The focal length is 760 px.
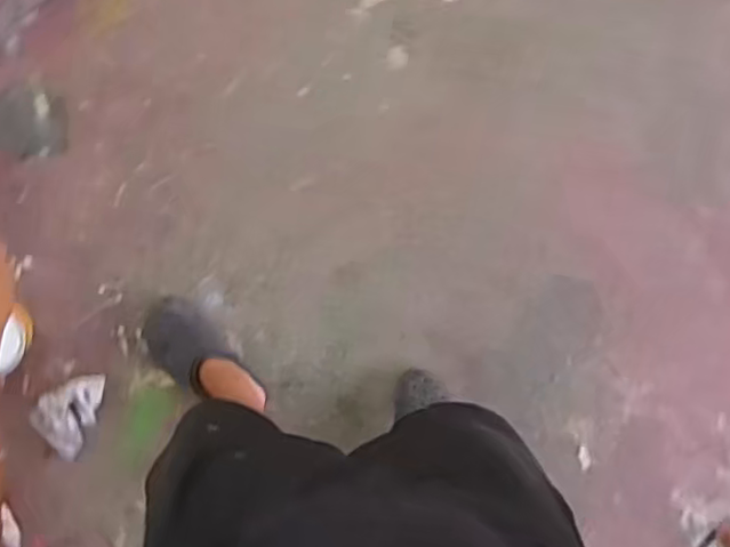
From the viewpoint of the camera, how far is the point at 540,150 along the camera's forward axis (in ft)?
5.254

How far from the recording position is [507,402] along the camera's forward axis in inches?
63.38

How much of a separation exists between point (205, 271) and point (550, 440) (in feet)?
2.583

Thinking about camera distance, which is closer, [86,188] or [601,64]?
[86,188]

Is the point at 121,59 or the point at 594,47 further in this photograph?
the point at 594,47

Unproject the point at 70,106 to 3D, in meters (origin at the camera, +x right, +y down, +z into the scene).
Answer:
(-0.547, -0.312, 1.346)

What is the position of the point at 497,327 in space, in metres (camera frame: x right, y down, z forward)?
(0.251, 0.109, 1.595)

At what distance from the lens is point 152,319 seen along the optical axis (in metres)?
1.421

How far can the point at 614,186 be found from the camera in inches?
64.44

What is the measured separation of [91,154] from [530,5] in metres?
0.890

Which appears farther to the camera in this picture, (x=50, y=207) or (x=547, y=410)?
(x=547, y=410)

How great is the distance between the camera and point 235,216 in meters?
1.439

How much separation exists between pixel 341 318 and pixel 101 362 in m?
0.478

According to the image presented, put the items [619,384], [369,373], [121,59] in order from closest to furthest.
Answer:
[121,59] < [369,373] < [619,384]

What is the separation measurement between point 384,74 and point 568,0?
1.269ft

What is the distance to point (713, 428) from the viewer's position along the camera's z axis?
174.9 centimetres

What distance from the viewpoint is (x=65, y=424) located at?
1.385m

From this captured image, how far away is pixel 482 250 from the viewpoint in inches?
61.99

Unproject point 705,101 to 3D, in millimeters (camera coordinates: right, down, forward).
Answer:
(634, -329, 1637)

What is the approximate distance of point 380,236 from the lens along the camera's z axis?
1.516 metres

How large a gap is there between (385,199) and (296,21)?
37.3cm

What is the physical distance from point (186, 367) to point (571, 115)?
90.0 centimetres

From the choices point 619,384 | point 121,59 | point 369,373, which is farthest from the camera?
point 619,384
